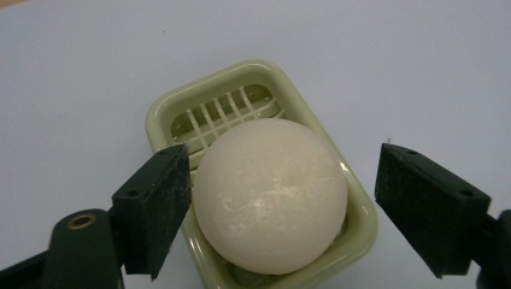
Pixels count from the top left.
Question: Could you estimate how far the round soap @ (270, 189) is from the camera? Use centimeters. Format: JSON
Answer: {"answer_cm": 10.4}

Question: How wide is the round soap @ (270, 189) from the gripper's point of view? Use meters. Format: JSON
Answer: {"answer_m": 0.062}

